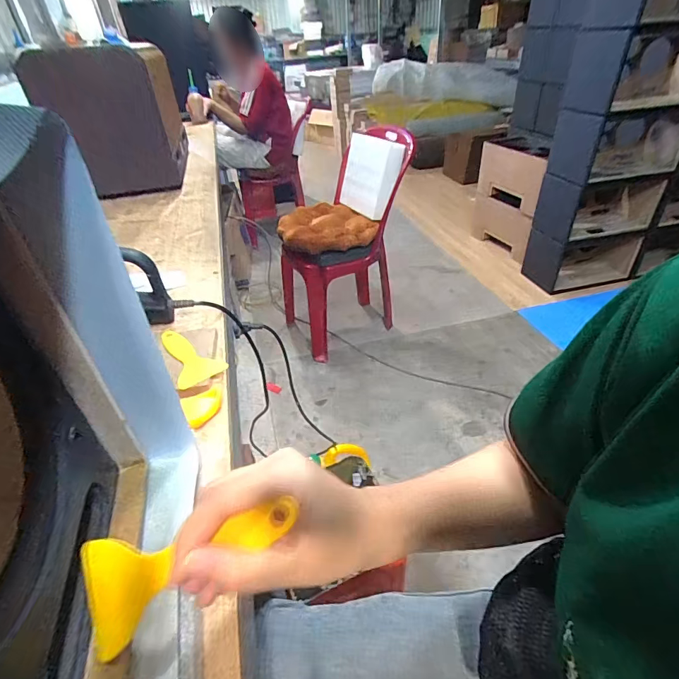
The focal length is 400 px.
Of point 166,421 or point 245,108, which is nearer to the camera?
point 166,421

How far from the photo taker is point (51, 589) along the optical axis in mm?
230

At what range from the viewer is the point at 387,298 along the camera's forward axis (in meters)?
1.722

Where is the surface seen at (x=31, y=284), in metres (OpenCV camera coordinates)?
(-0.172, -0.031, 0.224)

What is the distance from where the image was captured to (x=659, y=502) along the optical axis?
0.184 metres

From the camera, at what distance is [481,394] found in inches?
61.00

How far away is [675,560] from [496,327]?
181.4 centimetres

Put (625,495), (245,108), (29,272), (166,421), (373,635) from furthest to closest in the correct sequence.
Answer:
1. (245,108)
2. (373,635)
3. (166,421)
4. (29,272)
5. (625,495)

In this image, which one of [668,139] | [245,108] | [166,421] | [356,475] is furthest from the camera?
[245,108]

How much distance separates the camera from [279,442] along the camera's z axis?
139.6 cm

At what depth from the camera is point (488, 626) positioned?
1.070ft

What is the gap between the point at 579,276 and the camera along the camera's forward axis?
2261 mm

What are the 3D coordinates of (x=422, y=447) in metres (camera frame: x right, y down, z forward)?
(0.286, 0.373, 1.382)

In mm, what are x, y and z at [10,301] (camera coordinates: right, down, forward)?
(-180, -21, 219)

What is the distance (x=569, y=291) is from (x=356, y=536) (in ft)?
7.370

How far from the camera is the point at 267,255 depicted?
2.549 metres

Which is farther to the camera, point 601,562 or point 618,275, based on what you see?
point 618,275

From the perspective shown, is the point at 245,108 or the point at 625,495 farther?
the point at 245,108

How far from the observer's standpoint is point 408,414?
1.509 metres

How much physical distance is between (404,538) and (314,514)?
0.069 meters

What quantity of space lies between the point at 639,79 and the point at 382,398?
1.720 metres

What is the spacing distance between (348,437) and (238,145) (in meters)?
1.767

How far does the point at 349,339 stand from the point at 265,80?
4.154 feet
